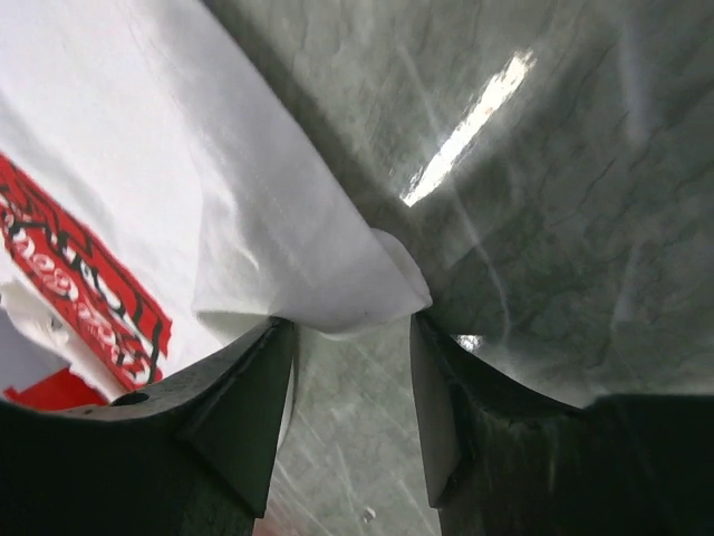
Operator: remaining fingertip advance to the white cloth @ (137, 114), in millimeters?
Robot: 90 mm.
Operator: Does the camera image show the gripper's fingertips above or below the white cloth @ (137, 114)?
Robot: Below.
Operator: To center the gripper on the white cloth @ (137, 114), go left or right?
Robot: Left.
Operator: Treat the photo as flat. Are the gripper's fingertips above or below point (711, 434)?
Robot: Above.
